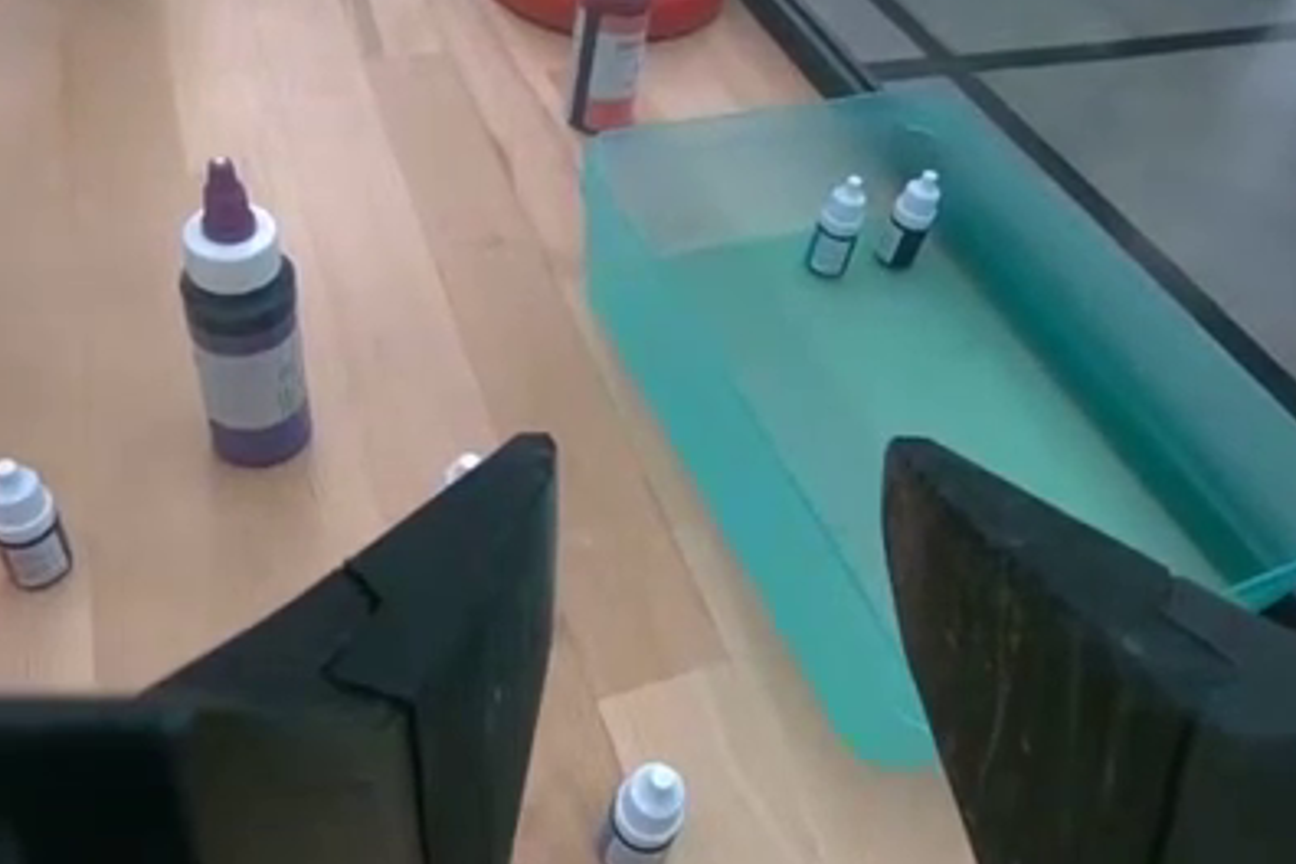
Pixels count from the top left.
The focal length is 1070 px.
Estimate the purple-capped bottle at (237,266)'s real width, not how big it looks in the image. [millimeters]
32
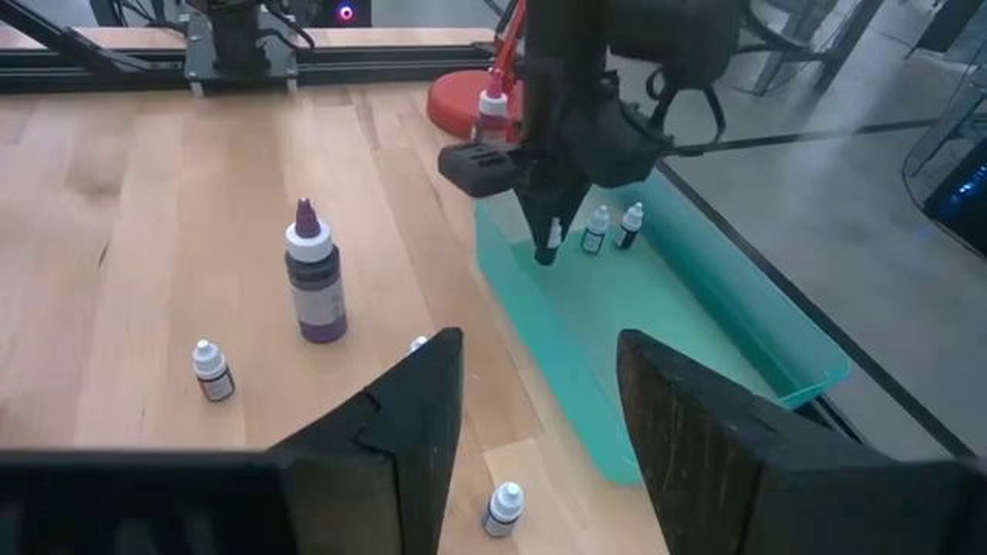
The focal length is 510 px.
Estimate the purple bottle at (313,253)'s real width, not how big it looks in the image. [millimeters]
33
